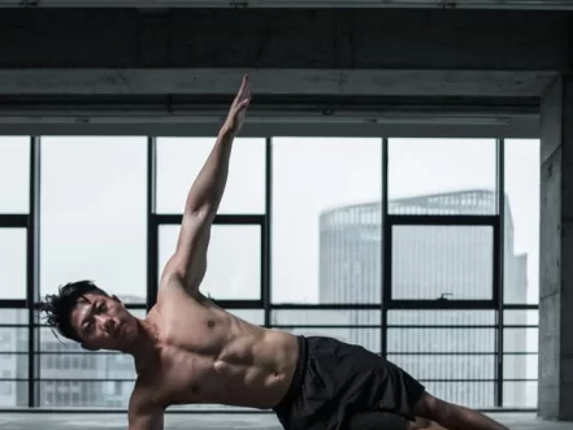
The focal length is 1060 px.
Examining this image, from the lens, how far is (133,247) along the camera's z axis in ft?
35.3

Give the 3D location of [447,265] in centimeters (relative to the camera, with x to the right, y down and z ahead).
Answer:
(163, 51, 1071)

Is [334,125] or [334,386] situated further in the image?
[334,125]

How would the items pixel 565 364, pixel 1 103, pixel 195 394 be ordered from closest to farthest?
1. pixel 195 394
2. pixel 565 364
3. pixel 1 103

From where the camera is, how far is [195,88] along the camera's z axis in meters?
8.63

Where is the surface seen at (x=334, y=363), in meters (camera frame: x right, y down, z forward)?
(0.17, 0.51, 3.67)

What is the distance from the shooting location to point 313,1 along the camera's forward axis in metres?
6.23

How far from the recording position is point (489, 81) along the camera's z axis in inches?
329

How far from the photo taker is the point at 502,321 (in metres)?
10.7

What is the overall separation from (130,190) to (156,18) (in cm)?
301

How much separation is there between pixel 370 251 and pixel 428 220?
0.66 metres

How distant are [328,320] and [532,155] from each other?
2651mm

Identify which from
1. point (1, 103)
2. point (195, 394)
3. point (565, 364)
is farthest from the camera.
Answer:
point (1, 103)

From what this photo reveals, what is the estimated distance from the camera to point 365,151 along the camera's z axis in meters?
10.8

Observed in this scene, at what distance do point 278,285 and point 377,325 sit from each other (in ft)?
3.52

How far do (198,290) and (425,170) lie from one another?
284 inches

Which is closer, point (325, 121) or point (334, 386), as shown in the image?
point (334, 386)

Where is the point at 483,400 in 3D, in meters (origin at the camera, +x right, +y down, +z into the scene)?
(2.01, 1.89, 10.73)

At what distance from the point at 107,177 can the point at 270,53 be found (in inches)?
133

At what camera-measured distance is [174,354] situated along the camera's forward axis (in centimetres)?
356

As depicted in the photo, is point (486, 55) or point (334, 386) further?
point (486, 55)

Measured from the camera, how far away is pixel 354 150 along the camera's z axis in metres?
10.8

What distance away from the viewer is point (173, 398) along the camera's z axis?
355 centimetres
